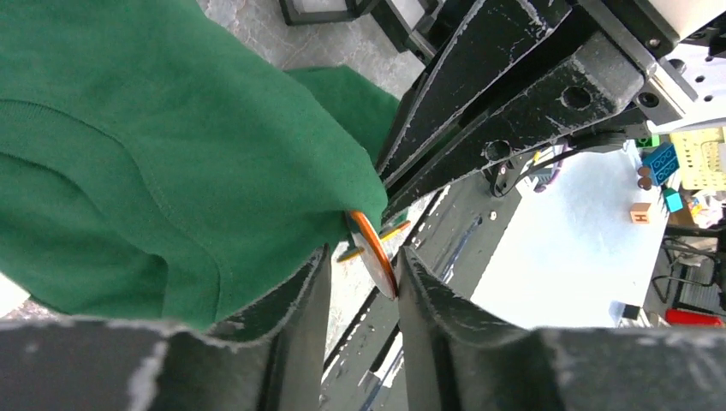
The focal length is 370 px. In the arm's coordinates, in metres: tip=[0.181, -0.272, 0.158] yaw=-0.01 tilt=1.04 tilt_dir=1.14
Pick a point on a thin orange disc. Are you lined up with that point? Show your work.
Thin orange disc: pixel (366, 240)
Spot straight below the gripper: (364, 252)
Gap right in the picture ≈ -0.006 m
Gap up in the picture ≈ 0.006 m
Picture right, in the arm's axes = (cos(yaw), sin(yaw)) = (cos(-0.01), sin(-0.01)) = (1.000, -0.010)
Picture up, in the arm's axes = (-sin(yaw), cos(yaw)) = (0.010, 1.000)
Move = gap right × picture right + gap up × picture up = -0.006 × (1.000, -0.010) + 0.006 × (0.010, 1.000) = (-0.006, 0.006) m
New position = tip + move = (0.181, -0.272) + (-0.006, 0.006) = (0.175, -0.266) m
Distance to move = √((-0.006)² + 0.006²) = 0.008 m
Lined up (within 0.02 m)? 0.008 < 0.02, so yes
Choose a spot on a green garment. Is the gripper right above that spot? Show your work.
Green garment: pixel (187, 170)
Spot straight below the gripper: (364, 252)
Gap right in the picture ≈ -0.057 m
Gap up in the picture ≈ 0.034 m
Picture right, in the arm's axes = (cos(yaw), sin(yaw)) = (cos(-0.01), sin(-0.01)) = (1.000, -0.010)
Picture up, in the arm's axes = (-sin(yaw), cos(yaw)) = (0.010, 1.000)
Move = gap right × picture right + gap up × picture up = -0.057 × (1.000, -0.010) + 0.034 × (0.010, 1.000) = (-0.057, 0.035) m
New position = tip + move = (0.181, -0.272) + (-0.057, 0.035) = (0.124, -0.237) m
Distance to move = √((-0.057)² + 0.035²) = 0.067 m
Lined up (within 0.02 m)? 0.067 ≥ 0.02, so no
